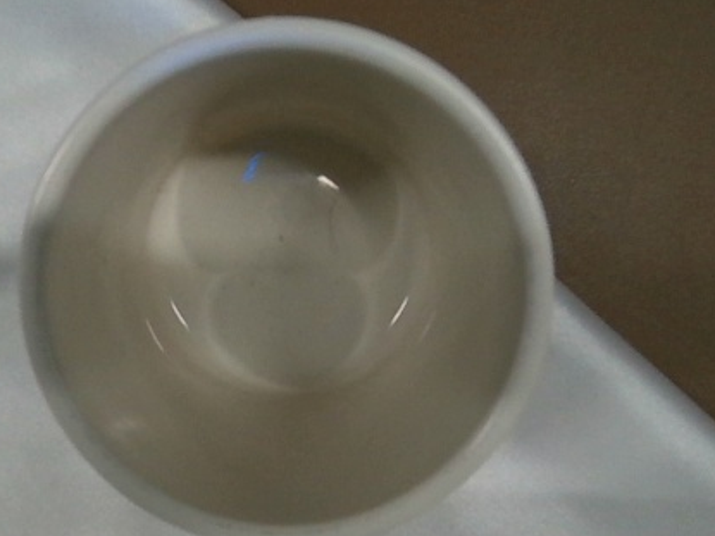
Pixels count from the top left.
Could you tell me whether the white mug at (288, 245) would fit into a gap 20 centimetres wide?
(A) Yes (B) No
A
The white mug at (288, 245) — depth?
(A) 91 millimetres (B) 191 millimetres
B
